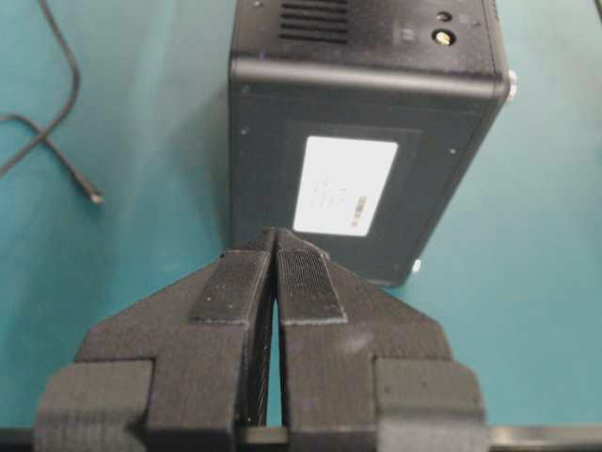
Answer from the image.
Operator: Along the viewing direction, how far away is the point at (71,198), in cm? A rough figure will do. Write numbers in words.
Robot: forty-four centimetres
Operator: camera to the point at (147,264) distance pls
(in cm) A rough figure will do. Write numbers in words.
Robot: forty-one centimetres
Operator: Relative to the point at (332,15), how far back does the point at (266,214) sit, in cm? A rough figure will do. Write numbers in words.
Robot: seven centimetres
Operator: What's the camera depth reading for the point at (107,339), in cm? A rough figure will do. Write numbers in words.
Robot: nine centimetres
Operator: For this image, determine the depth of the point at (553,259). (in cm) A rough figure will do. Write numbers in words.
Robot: forty-three centimetres
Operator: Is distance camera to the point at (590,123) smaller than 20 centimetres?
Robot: no
